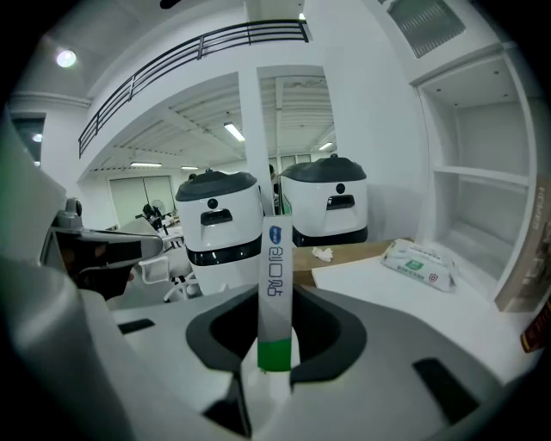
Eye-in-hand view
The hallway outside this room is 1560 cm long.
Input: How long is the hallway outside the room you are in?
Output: The hallway is 1560 cm long.
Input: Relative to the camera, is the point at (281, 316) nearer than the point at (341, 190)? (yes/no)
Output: yes
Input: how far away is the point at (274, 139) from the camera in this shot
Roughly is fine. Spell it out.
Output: four hundred three centimetres
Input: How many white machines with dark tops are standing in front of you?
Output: There are two white machines with dark tops.
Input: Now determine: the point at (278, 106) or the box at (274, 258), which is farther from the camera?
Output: the point at (278, 106)
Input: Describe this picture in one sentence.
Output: A gripper with dark fingers is around a slim white and green package, with two white machines with dark tops behind it in a bright white room.
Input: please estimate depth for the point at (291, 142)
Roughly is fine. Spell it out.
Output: four hundred seven centimetres
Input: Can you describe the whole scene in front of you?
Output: Your gripper is around a slim upright package that is white with a green end, above a white surface where a soft white and green pack lies to the right. Behind it stand two white machines with dark tops, and there are empty white shelves on the right. The room is bright and white, with a dark railing higher up and office chairs to the left.
